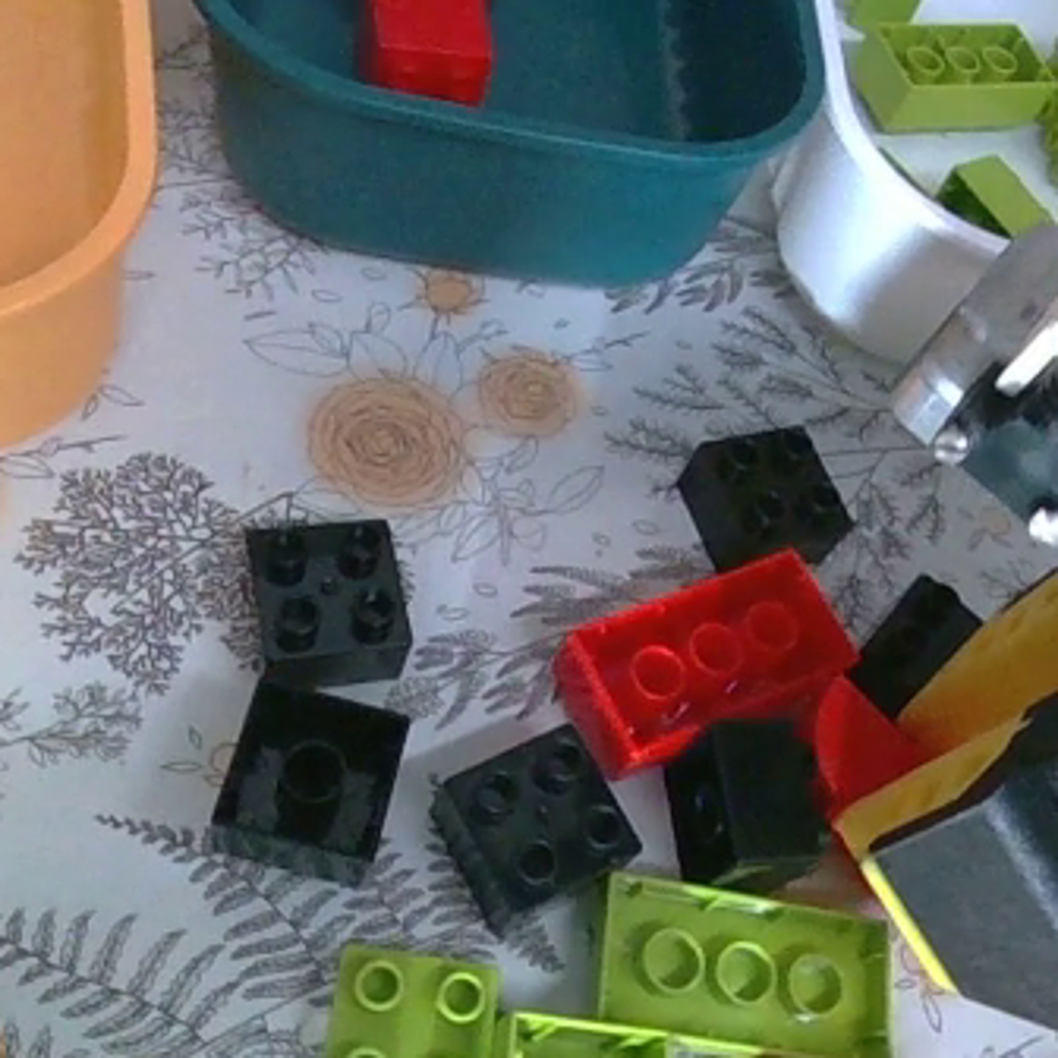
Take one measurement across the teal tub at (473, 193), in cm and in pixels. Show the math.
Real size ~ 15.7 cm
Opposite edges: (212, 44), (820, 44)
Size in the image = 820 - 212 = 608 px
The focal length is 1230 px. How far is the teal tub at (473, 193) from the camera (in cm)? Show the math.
Depth = focal length * real size / size in the image = 1230 * 15.7 / 608 = 31.8 cm
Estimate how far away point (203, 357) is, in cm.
30.6
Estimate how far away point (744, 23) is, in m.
0.366
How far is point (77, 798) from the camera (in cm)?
24.7
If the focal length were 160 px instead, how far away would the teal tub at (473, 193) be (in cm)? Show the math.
Depth = focal length * real size / size in the image = 160 * 15.7 / 608 = 4.1 cm
